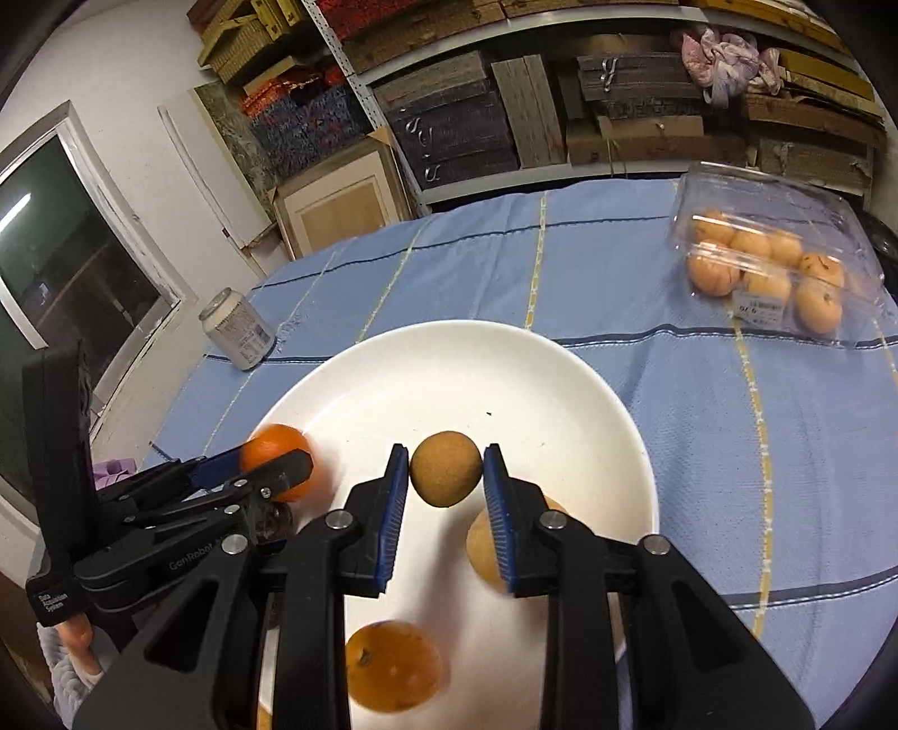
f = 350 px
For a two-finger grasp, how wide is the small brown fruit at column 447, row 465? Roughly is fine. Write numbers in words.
Three centimetres.
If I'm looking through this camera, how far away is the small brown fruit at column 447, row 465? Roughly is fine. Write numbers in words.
Eleven centimetres.
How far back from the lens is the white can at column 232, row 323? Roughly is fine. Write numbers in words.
Thirty-three centimetres.
